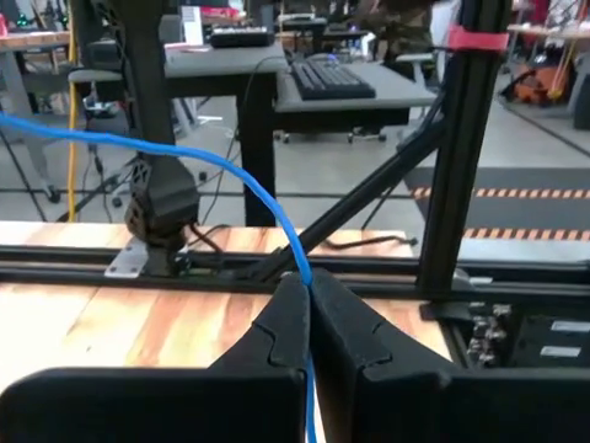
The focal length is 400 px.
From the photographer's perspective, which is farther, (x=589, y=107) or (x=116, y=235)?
(x=589, y=107)

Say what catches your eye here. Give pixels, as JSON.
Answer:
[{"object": "blue cord", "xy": [253, 185]}]

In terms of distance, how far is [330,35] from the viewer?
10.333 ft

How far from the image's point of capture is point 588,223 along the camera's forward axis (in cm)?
222.2

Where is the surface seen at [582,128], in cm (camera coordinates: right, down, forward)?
(261.4, -84.8, 381.1)

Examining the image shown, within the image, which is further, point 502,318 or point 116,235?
point 116,235

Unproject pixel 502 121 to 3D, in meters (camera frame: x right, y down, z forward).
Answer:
(2.040, -0.992, 4.080)

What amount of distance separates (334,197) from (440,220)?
2.041 m

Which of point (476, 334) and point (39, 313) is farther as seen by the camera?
point (476, 334)

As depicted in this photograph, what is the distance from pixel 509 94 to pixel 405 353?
5391 millimetres

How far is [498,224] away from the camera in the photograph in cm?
220.5

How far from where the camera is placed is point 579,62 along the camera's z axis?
155.41 inches

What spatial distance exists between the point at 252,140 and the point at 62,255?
468 mm

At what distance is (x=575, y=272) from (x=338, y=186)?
2139 mm

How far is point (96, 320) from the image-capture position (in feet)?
1.594

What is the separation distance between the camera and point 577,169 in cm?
291.6

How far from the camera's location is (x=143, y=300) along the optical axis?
520 millimetres

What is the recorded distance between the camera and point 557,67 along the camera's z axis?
4.246 metres
